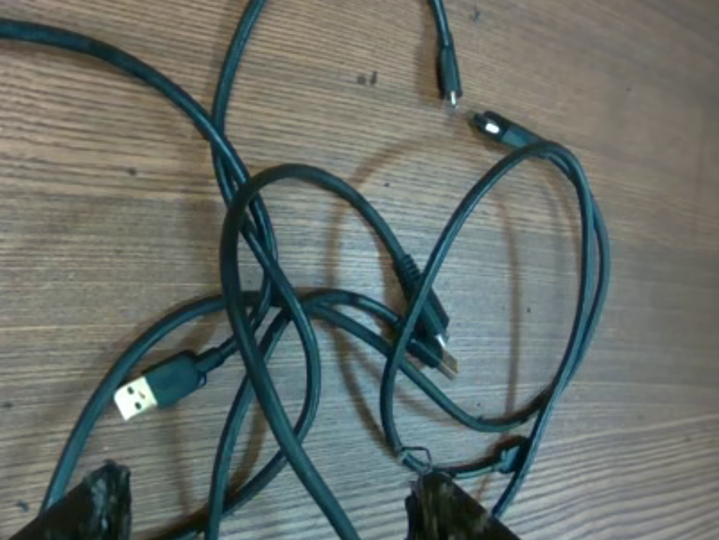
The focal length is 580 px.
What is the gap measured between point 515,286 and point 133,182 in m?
0.209

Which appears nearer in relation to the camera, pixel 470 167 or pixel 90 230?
pixel 90 230

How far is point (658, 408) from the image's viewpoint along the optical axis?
0.414 metres

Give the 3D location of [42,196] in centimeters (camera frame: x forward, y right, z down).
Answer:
(18.2, -10.6, -2.5)

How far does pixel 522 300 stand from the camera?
329mm

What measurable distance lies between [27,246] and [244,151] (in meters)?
0.089

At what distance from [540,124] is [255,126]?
0.176m

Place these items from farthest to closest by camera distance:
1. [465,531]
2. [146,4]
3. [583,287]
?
1. [583,287]
2. [146,4]
3. [465,531]

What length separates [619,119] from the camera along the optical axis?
382 millimetres

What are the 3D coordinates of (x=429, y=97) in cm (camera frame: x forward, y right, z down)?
(28.7, 3.2, -8.2)

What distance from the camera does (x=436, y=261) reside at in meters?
0.265

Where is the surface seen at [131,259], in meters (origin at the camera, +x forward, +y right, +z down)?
(0.200, -0.082, -0.004)

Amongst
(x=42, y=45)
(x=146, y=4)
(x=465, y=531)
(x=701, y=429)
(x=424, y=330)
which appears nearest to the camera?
(x=465, y=531)

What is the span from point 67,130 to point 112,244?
0.136 ft

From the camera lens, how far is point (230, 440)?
8.45 inches

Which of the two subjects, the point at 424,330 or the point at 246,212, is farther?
the point at 424,330

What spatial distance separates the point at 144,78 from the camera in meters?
0.199

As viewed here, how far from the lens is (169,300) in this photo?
0.685ft

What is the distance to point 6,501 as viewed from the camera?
0.571 feet

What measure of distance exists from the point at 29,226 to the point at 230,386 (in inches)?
3.72

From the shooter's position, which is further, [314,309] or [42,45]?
[314,309]

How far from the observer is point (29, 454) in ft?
0.587

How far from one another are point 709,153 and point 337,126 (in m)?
0.321
